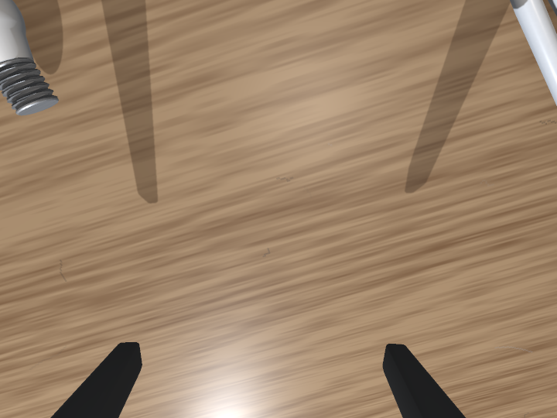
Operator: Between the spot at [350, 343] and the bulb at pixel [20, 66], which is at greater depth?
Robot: The spot at [350, 343] is the more distant one.
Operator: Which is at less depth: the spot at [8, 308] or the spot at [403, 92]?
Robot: The spot at [403, 92] is closest.
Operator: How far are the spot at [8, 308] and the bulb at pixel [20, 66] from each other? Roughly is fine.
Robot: approx 4 inches
